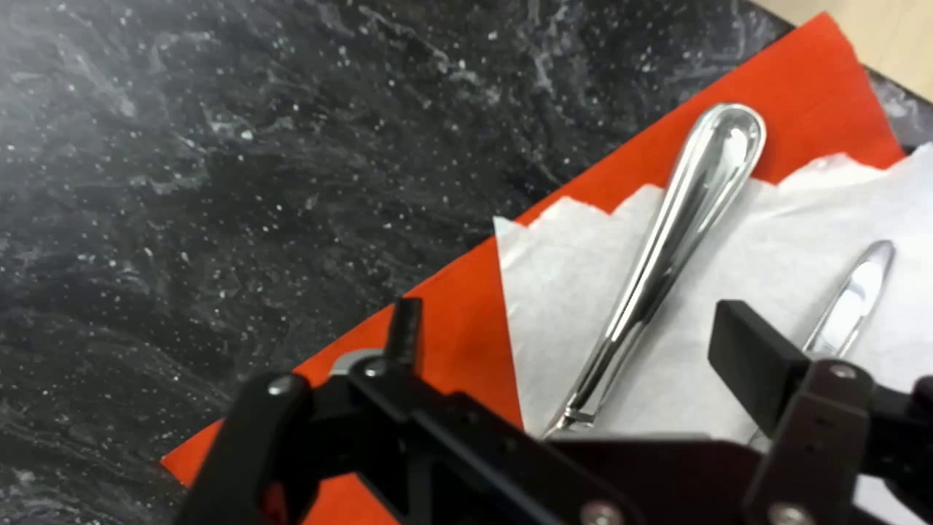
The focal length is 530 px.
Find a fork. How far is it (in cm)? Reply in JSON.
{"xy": [849, 302], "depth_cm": 16.8}
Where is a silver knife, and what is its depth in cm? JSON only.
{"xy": [660, 258], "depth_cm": 16.6}
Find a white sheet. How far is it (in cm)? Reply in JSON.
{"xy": [553, 292], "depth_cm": 17.0}
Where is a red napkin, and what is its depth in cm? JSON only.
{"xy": [467, 321], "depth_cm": 17.3}
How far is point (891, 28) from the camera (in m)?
0.159
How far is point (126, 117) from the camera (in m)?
0.166
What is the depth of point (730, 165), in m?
0.161
